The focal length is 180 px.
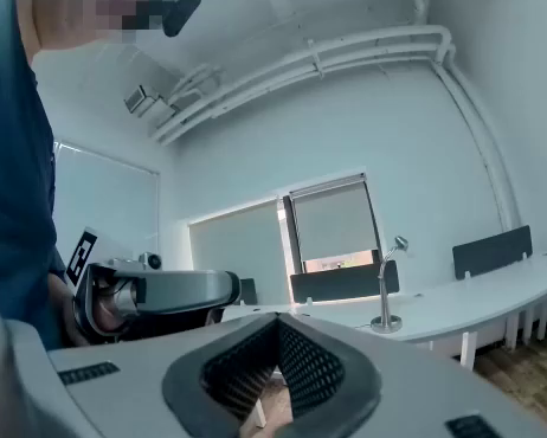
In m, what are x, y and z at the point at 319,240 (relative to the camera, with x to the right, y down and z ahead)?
(0.416, 0.199, 1.590)

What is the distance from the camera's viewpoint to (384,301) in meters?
0.70

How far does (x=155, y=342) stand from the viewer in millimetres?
61

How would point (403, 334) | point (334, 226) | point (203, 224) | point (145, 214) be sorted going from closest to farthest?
1. point (403, 334)
2. point (334, 226)
3. point (145, 214)
4. point (203, 224)

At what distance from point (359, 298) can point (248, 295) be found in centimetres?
95.2

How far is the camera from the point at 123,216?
1569mm

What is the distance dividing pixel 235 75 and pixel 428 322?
2.54 m

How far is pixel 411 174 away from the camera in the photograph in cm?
117.6

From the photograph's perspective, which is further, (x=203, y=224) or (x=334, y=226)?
(x=203, y=224)

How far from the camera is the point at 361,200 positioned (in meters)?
1.49

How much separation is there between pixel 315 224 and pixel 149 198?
1.86 meters

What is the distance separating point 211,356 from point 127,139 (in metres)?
2.53

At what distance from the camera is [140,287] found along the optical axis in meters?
0.10

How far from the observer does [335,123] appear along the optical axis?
1.49 metres

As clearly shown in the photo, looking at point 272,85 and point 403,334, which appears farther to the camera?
point 272,85

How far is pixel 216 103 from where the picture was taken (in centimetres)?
174.4

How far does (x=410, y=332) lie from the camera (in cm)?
55.8

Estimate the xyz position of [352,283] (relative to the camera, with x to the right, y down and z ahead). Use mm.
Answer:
(573, 469, 1185)

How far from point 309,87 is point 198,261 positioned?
2.36 metres

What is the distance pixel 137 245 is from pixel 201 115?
156.9 cm

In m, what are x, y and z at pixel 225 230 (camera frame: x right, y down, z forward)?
(-0.537, 0.123, 1.966)

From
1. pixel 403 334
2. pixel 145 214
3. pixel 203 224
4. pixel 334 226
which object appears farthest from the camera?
pixel 203 224

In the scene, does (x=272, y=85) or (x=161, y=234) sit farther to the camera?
(x=161, y=234)
